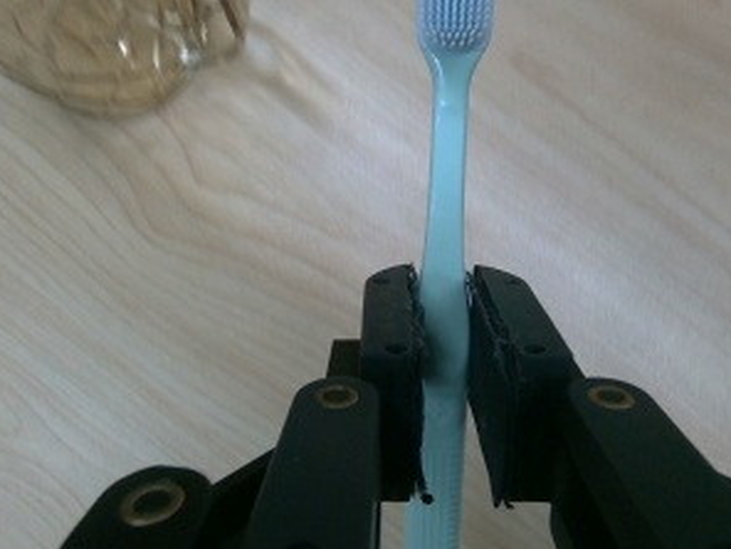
how far the toothbrush near column 445, row 166 from the point at column 551, row 352
Measure in centimetres. Format: JSON

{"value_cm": 3.9}

Tell me the distance from the viewpoint to the toothbrush near column 445, row 166. Measure in centimetres. Format: JSON

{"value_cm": 9.6}

Which object, the point at column 551, row 352 or the point at column 579, row 95, has more distance to the camera? Format: JSON

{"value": "point at column 579, row 95"}

Guess how far the point at column 613, row 196 is from the lens. Measure in centimetres. Format: JSON

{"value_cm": 18.8}

What's the z-distance of the point at column 342, row 171 from the camera, in centimetres? Format: JSON

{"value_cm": 20.3}

